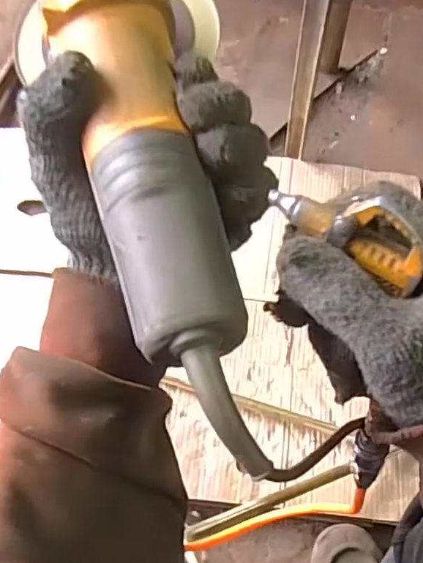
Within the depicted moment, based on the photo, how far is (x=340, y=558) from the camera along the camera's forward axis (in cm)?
64.2

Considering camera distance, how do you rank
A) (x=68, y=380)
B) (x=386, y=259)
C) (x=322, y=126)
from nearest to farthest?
(x=386, y=259) < (x=68, y=380) < (x=322, y=126)

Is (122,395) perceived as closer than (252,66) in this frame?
Yes

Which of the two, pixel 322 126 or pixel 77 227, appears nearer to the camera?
pixel 77 227

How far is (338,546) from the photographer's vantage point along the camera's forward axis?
2.132 feet

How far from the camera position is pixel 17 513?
0.263 meters

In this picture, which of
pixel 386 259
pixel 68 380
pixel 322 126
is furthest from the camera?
pixel 322 126

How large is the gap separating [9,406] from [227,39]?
114.8cm

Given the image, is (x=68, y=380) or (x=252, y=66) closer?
(x=68, y=380)

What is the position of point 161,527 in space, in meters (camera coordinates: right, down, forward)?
(-0.029, 0.145, 0.318)

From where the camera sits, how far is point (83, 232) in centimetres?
30.9

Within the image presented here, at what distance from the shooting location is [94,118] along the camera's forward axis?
0.292 metres

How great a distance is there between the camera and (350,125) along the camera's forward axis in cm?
113.9

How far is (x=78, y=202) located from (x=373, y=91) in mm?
1014

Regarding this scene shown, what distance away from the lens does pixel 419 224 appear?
0.258 m

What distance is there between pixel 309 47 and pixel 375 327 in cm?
78.1

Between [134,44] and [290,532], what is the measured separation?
0.621m

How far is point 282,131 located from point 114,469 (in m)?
0.894

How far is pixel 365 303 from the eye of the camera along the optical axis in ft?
0.790

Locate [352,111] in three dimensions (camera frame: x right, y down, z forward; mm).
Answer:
(284, -332, 1157)

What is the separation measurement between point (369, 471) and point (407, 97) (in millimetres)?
975

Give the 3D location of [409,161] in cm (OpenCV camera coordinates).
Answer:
(37.8, -22.4, 108.1)

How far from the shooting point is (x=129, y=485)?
302 millimetres
